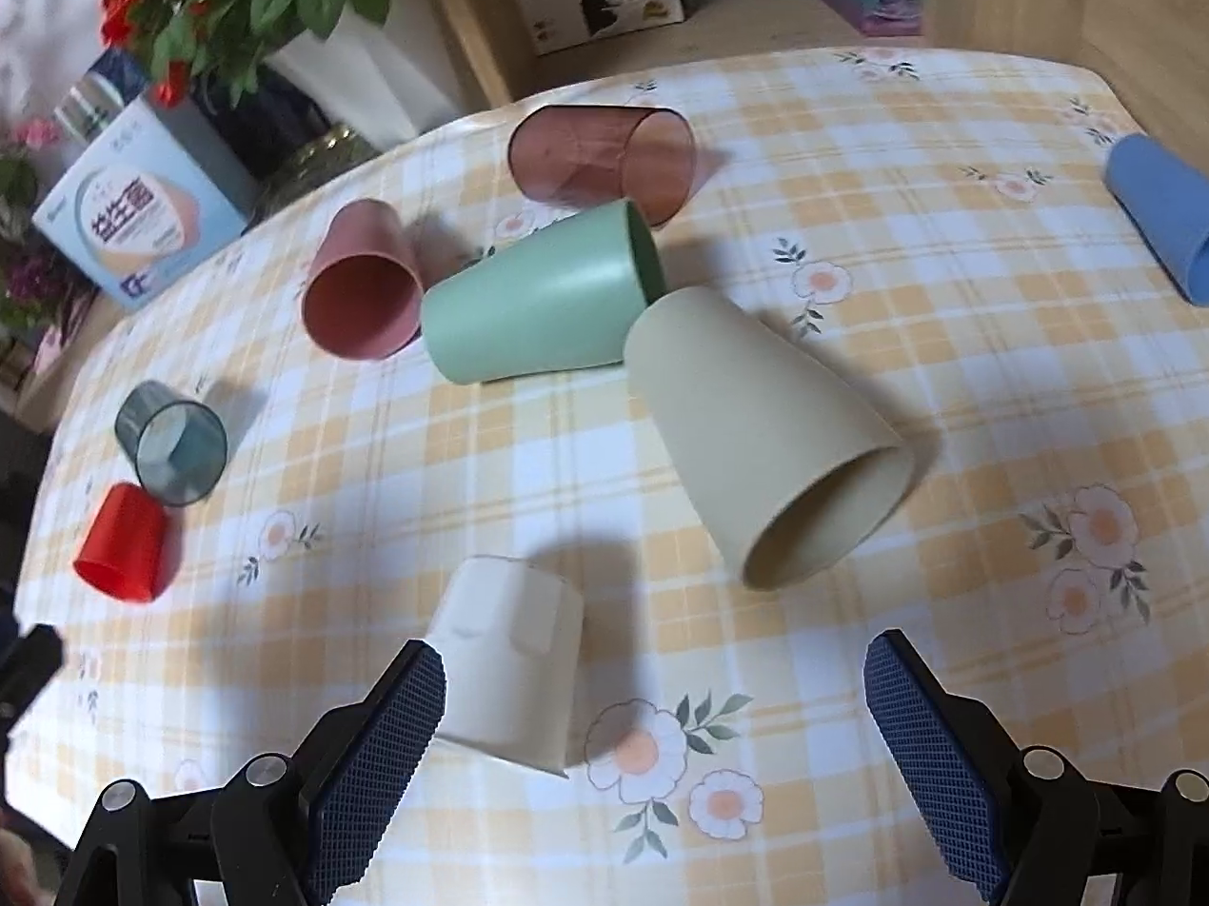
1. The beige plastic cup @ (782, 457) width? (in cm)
6.2 cm.
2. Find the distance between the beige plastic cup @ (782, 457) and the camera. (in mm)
166 mm.
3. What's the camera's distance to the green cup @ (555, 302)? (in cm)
22.9 cm.
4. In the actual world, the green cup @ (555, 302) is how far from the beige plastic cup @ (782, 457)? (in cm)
11.9 cm.
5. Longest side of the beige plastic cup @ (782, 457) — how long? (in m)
0.119 m.
